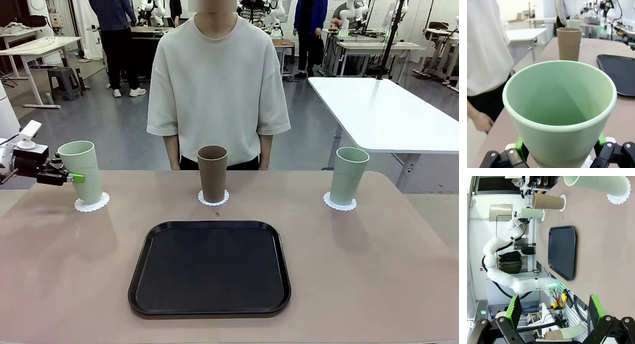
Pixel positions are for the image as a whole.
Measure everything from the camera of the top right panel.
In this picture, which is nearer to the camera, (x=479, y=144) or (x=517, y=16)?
(x=479, y=144)

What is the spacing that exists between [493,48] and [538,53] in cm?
277.9

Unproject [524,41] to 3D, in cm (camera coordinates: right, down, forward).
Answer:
(-25.9, -40.8, 117.2)

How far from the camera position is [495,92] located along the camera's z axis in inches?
21.16

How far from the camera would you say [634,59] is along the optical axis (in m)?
0.573

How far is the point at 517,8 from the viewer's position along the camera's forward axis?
3968mm

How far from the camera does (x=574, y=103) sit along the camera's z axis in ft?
0.431

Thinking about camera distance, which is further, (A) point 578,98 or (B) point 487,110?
(B) point 487,110

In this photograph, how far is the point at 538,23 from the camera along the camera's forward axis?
368.8 cm

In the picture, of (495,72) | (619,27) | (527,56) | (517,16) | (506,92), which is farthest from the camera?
(517,16)

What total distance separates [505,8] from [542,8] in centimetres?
169.5

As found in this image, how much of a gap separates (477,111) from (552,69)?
486 millimetres

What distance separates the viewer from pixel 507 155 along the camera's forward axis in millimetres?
87

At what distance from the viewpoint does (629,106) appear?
1.022 ft

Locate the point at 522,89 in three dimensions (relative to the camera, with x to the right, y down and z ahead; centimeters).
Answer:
(-2.5, 0.5, 10.9)

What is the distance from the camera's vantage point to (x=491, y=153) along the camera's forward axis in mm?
87

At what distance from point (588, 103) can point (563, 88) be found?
29 mm

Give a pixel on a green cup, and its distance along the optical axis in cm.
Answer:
[559,111], 14.1 cm
